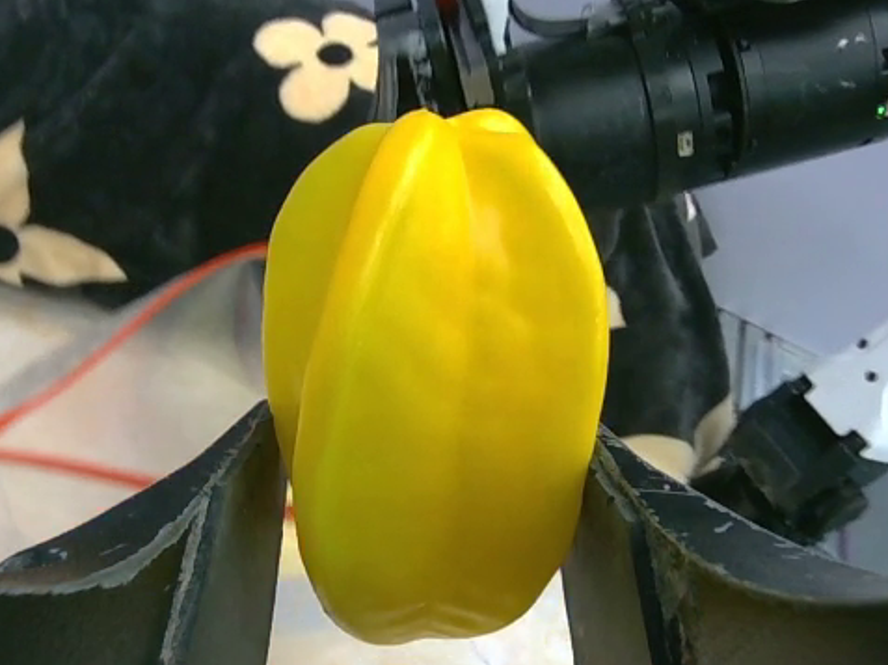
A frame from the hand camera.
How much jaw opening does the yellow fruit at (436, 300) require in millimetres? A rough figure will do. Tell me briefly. roughly 54 mm
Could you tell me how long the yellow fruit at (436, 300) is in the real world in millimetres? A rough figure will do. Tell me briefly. 88 mm, roughly.
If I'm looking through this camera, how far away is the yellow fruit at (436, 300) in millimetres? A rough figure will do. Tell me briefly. The yellow fruit at (436, 300) sits about 102 mm away.
